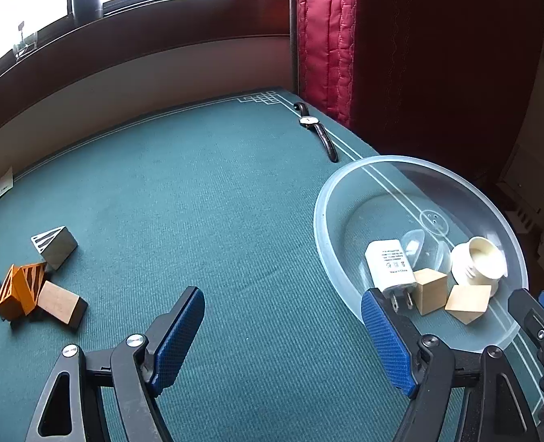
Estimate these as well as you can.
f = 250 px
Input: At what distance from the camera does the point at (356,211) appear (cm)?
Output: about 23.9 centimeters
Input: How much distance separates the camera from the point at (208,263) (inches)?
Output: about 7.8 inches
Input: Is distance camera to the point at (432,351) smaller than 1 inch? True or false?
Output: false
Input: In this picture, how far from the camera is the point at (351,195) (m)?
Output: about 0.241 meters
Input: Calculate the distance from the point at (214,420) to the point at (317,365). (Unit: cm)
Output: about 7.8 centimeters
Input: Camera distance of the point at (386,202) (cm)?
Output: about 25.0 centimeters
